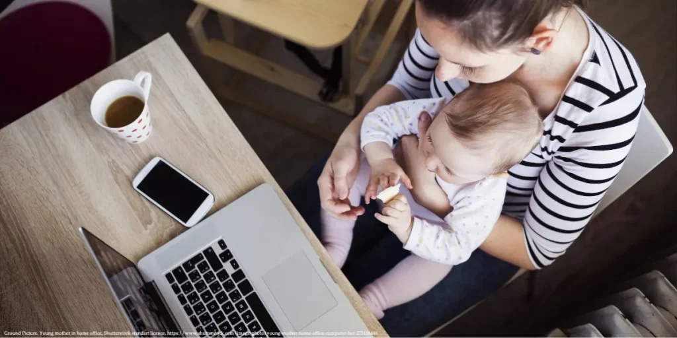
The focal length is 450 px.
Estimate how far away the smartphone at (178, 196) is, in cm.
80.4
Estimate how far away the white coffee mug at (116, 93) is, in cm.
81.5
